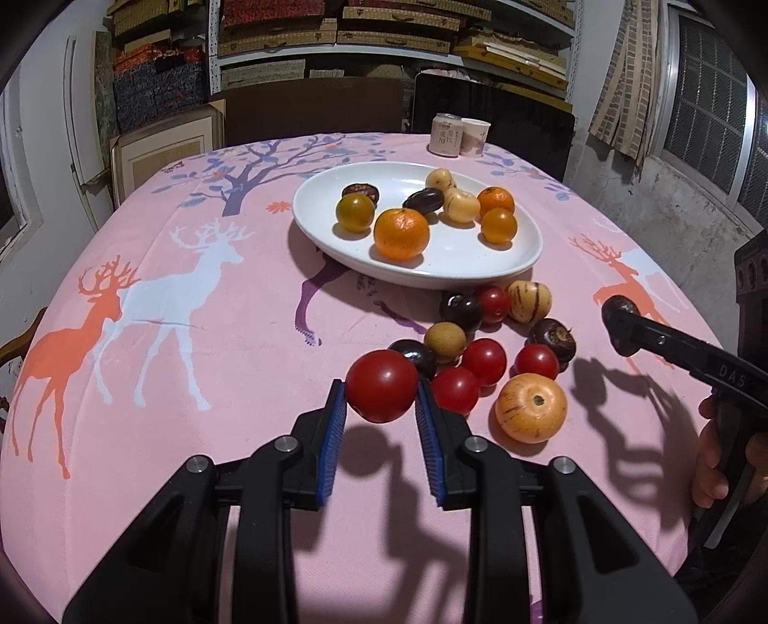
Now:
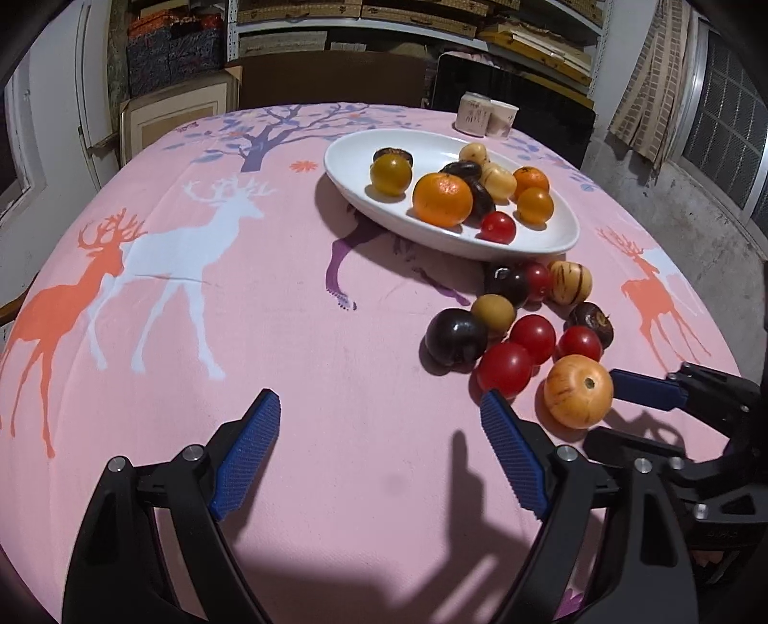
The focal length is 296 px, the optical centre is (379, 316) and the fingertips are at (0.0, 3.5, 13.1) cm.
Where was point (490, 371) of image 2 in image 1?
[437, 394]
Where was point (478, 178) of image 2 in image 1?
[441, 205]
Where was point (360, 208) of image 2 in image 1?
[324, 250]
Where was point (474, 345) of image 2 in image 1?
[422, 372]
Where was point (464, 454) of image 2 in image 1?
[400, 464]
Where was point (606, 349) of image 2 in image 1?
[566, 363]
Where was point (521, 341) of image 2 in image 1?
[469, 365]
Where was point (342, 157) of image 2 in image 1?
[311, 199]
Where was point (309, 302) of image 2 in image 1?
[281, 340]
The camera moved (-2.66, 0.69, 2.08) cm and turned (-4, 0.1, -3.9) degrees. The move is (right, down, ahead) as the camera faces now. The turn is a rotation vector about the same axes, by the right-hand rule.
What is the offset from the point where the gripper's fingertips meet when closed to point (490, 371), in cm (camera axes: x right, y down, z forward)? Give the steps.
In image 1: (437, 394)
Lens distortion: too large to triangulate
Depth by eye ≈ 13.5 cm
Right of the camera ≈ 5.4 cm
Down from the camera ≈ 2.7 cm
From the fingertips = (right, down, depth) - fingertips = (5.4, 2.7, 13.5) - (0.0, 3.5, 13.1) = (5.4, -0.8, 0.4) cm
If I closed now, would that point be between the fingertips? no
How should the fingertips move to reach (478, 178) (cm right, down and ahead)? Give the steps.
In image 1: (441, 205)
Lens distortion: too large to triangulate
Depth by eye ≈ 26.5 cm
Right of the camera ≈ 10.1 cm
Down from the camera ≈ -14.1 cm
From the fingertips = (right, down, depth) - fingertips = (10.1, -14.1, 26.5) - (0.0, 3.5, 13.1) = (10.1, -17.6, 13.4) cm
If I closed now, would that point be between the fingertips? no
